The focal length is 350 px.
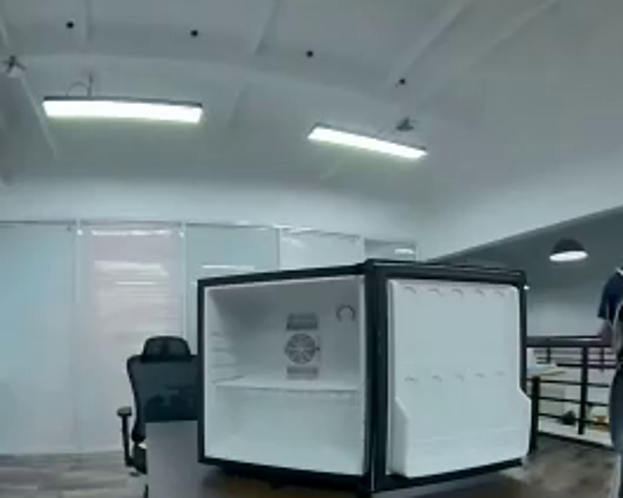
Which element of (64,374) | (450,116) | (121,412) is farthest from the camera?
(450,116)

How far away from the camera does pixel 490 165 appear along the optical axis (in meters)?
4.062

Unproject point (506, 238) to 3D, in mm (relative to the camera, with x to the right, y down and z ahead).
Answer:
(2149, -180, 3858)

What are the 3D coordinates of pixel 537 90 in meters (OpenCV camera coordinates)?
(2.318, -1.691, 3.457)

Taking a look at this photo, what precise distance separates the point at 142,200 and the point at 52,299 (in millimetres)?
1426

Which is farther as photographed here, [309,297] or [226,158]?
[226,158]

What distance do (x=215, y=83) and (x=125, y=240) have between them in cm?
184.2

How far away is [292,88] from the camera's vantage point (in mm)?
3637

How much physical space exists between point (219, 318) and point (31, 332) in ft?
10.217

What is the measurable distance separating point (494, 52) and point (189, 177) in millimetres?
3379

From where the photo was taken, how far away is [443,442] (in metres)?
0.621

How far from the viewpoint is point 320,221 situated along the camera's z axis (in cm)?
454.9

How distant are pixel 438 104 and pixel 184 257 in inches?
128.05

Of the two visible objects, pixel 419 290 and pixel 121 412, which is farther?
pixel 121 412

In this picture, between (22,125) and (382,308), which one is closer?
(382,308)

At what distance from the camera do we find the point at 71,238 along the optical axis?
10.426 ft

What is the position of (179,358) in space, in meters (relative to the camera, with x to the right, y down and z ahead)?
(-0.872, 0.712, 2.163)

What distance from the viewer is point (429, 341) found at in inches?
27.51

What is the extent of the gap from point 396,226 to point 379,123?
1441mm

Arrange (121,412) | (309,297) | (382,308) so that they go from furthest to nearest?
(121,412) > (309,297) > (382,308)

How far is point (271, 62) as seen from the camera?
3399mm

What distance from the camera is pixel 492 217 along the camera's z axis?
4030 millimetres

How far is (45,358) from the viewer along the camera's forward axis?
2.681 metres
